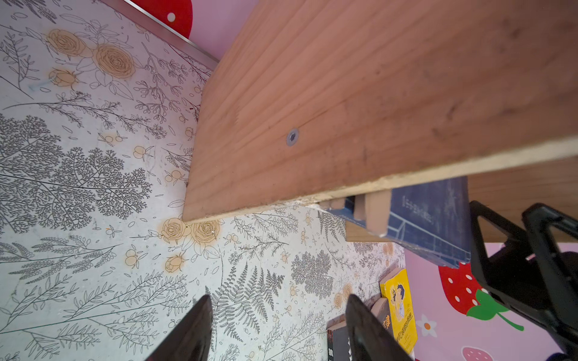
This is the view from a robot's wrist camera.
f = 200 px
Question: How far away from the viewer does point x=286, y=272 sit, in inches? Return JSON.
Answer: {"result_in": 14.1}

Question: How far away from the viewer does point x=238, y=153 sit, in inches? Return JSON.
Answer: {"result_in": 6.9}

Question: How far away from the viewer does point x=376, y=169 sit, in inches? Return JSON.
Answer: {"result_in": 3.0}

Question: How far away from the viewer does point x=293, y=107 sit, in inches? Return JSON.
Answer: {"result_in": 5.0}

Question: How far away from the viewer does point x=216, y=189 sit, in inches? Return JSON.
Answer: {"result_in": 7.7}

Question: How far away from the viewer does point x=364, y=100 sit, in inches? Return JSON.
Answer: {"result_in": 3.4}

